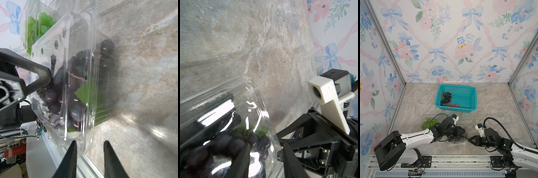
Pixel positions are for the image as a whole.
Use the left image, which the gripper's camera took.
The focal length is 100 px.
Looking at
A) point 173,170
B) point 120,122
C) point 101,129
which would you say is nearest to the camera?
point 173,170

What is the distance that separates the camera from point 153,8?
4.81 inches

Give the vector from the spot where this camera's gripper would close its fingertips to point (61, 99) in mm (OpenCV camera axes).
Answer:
(-37, -39, 26)

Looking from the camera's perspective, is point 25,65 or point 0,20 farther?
point 0,20

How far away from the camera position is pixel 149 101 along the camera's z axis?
126 millimetres

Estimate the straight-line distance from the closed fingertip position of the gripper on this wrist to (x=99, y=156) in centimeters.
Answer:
13.0

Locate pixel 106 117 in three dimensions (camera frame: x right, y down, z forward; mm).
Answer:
(32, 49, 182)

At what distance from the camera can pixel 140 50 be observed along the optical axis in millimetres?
135

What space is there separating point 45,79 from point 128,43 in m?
0.128

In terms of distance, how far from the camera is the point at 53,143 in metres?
0.364

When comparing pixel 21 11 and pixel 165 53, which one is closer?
pixel 165 53

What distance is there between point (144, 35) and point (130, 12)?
1.73 inches

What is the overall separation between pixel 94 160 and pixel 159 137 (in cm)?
14.5

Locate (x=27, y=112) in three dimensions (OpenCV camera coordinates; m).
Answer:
(-0.231, 0.082, 0.391)

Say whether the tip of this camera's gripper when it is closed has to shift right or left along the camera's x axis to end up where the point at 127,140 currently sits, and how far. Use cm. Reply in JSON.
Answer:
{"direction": "right", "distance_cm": 5.5}

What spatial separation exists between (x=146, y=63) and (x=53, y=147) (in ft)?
1.243

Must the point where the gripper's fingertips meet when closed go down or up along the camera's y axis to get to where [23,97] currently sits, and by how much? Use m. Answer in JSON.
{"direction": "up", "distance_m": 0.043}

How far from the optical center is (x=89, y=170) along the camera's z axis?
22.2cm

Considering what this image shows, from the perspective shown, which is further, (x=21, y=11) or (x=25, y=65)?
(x=21, y=11)

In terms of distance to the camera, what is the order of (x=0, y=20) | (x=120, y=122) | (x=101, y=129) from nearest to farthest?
(x=120, y=122) < (x=101, y=129) < (x=0, y=20)

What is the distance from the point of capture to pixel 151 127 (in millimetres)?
126

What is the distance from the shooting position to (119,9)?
0.160m

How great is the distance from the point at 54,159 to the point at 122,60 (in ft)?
1.192

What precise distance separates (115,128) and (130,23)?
0.509ft

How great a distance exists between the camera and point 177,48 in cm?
10.4

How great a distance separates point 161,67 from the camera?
0.116m

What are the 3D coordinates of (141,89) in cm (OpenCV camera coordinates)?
(7.2, 0.1, 13.5)
